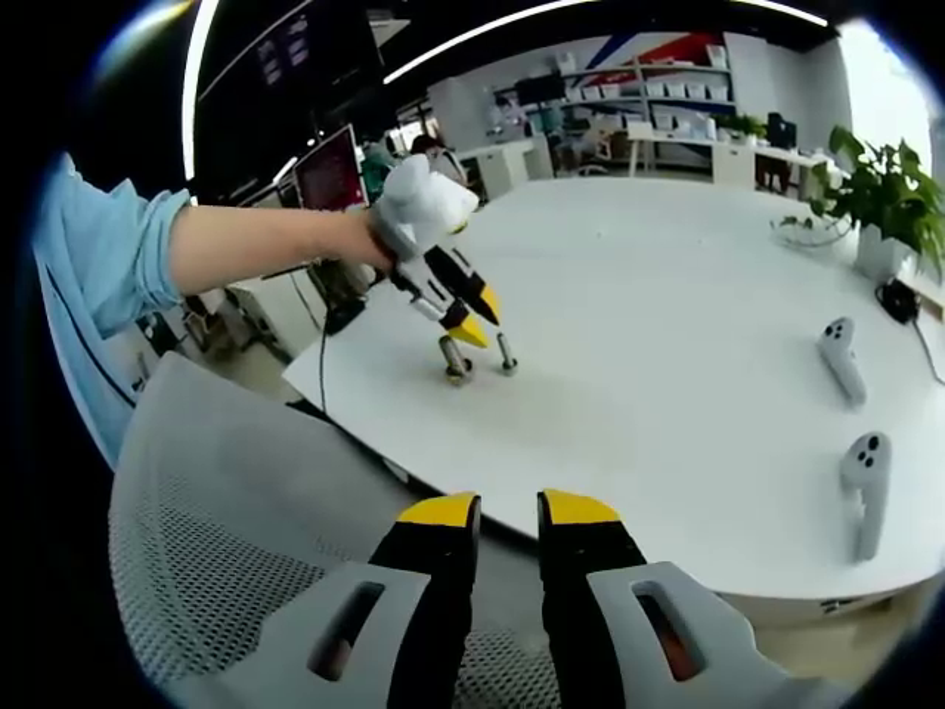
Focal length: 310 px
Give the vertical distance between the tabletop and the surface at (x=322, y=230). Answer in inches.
9.5
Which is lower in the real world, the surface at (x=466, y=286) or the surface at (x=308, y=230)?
surface at (x=466, y=286)
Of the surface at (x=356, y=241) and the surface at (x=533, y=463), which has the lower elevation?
surface at (x=533, y=463)
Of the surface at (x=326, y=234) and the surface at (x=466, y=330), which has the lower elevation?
surface at (x=466, y=330)
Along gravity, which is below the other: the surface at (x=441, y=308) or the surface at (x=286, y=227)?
surface at (x=441, y=308)
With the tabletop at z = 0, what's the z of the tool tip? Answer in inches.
5.8
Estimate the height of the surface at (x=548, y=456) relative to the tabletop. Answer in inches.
0.0
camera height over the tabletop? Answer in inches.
10.7
